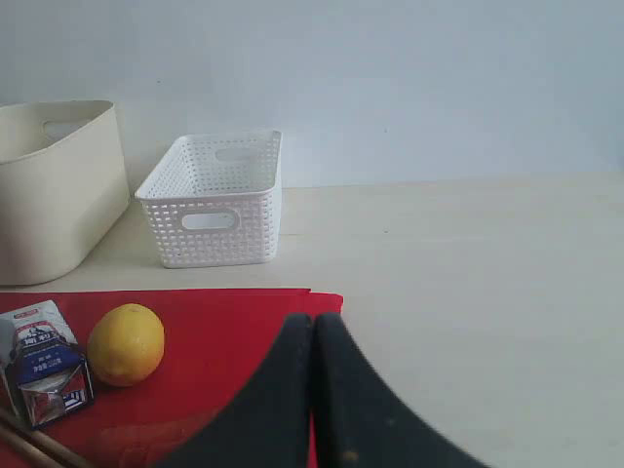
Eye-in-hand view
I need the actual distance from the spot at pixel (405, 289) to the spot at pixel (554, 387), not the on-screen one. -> approx 15.4 centimetres
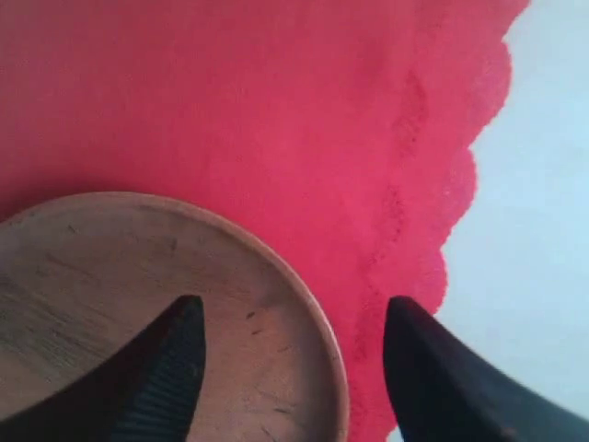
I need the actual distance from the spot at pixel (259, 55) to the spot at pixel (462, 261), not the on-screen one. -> approx 10.0 centimetres
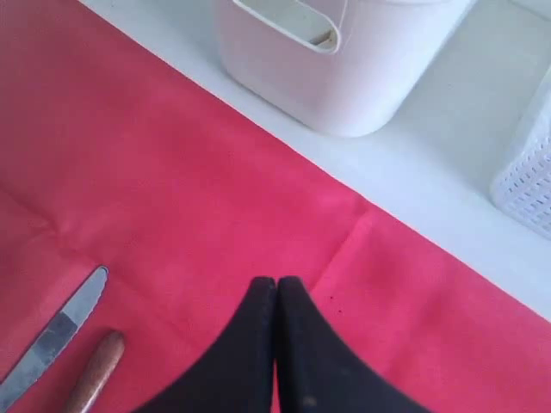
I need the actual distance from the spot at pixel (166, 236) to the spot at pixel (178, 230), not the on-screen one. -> approx 0.9 centimetres
